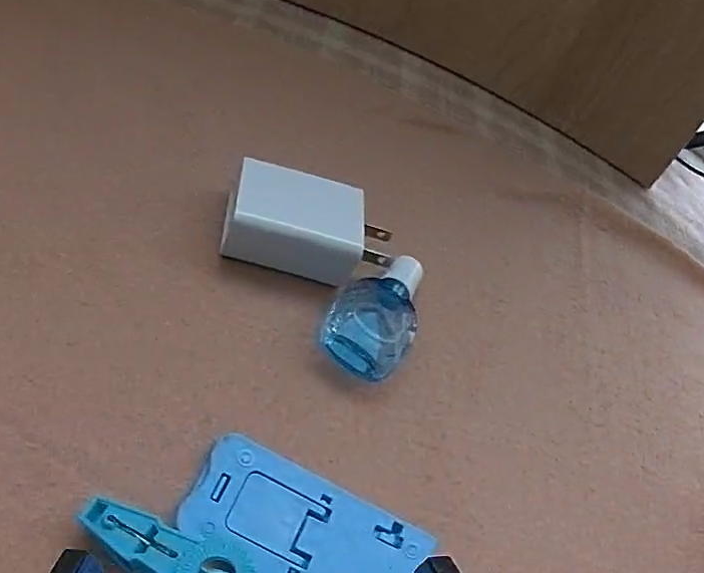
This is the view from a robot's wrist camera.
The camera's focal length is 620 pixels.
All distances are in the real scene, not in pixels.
**Tell me how far it is between the spot at column 178, row 315 and the spot at column 560, row 293.**
18.2 cm.

**Estimate the distance between the camera and the spot at column 71, row 219.**
20.1 cm.

**Tell me the distance between the camera and the spot at column 113, row 109.**
23.8 cm.

**The spot at column 350, row 559 and the spot at column 451, row 21: which is further from the camera?**
The spot at column 451, row 21.

**The spot at column 215, row 146 or the spot at column 178, row 315, which one's closer?**
The spot at column 178, row 315.

**Where along the depth axis is the spot at column 560, row 293, counting from the camera?**
28.9 cm.

